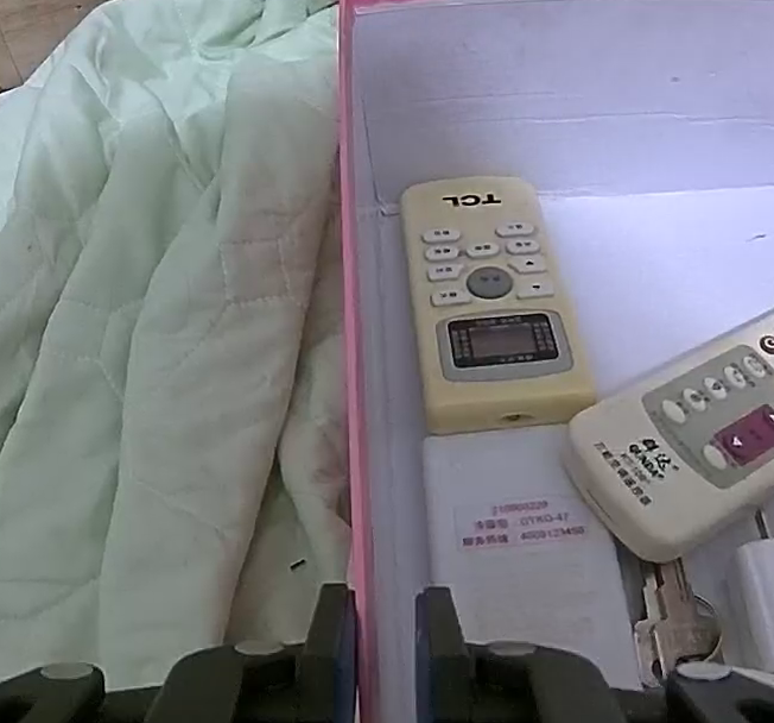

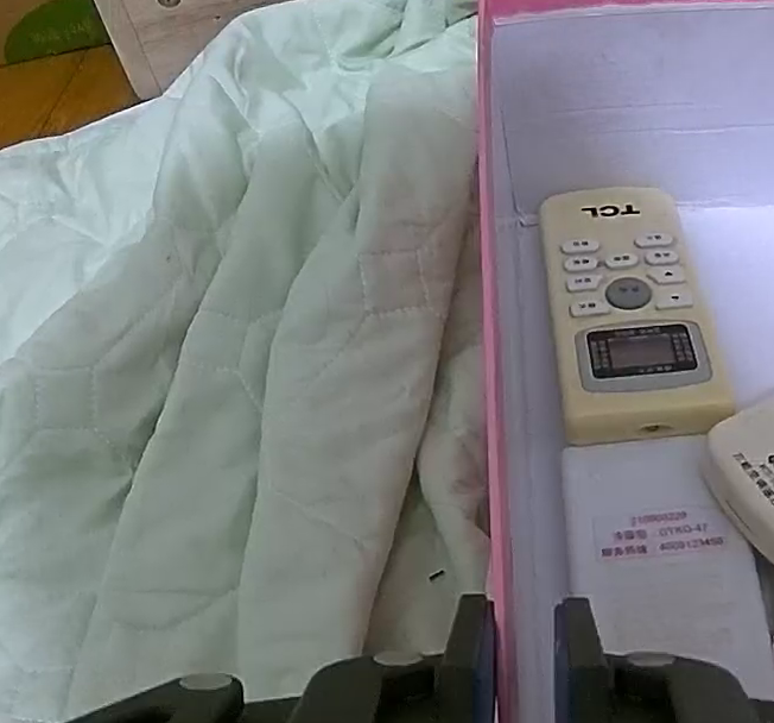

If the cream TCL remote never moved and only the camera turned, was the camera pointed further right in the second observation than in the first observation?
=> no
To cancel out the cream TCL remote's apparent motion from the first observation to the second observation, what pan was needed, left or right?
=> right
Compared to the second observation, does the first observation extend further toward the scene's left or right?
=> right
